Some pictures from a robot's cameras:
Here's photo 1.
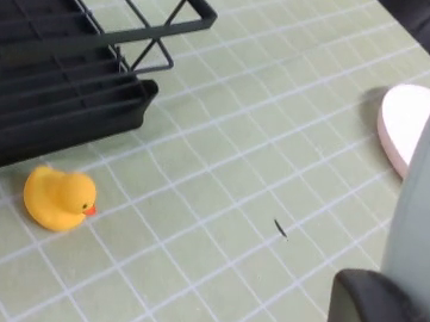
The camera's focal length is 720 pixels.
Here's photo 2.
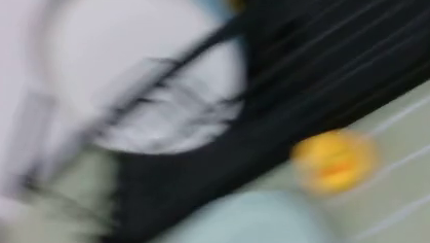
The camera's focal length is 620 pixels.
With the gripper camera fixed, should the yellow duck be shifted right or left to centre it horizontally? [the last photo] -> Left
